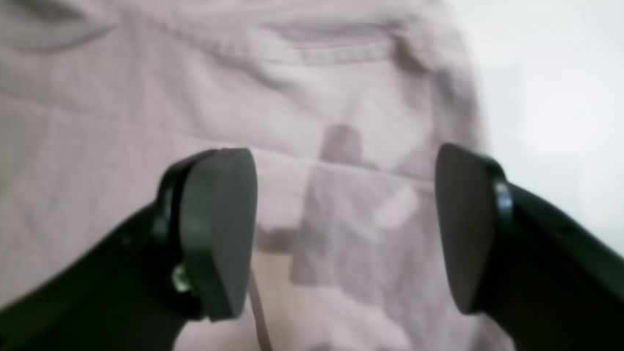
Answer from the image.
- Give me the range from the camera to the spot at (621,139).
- Estimated at 18.9 cm.
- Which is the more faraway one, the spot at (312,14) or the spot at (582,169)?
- It would be the spot at (312,14).
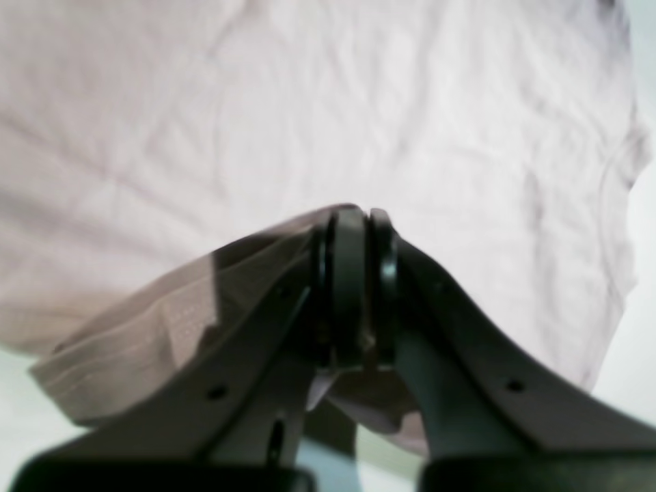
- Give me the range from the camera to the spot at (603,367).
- Estimated at 25.1 cm.
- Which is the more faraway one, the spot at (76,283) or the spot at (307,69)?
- It would be the spot at (307,69).
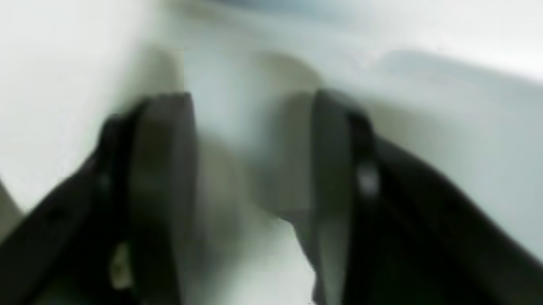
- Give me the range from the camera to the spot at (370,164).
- Estimated at 8.6 cm.
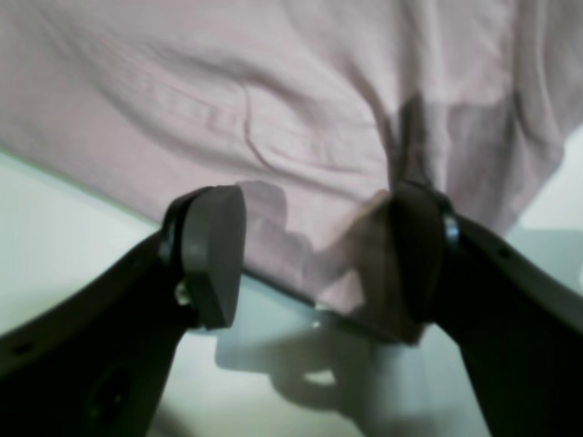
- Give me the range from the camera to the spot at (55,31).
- Estimated at 13.0 cm.
